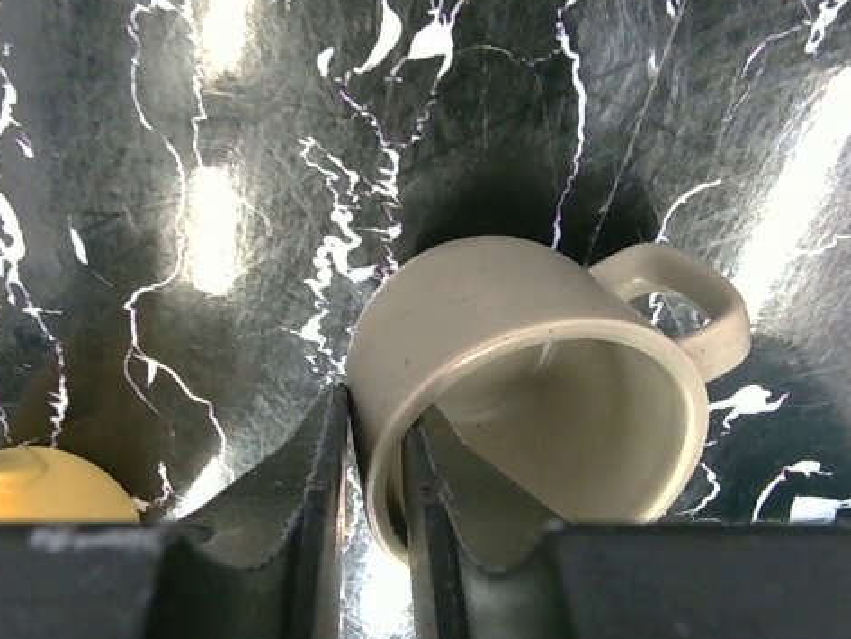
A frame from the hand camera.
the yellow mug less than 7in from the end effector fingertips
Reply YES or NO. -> YES.
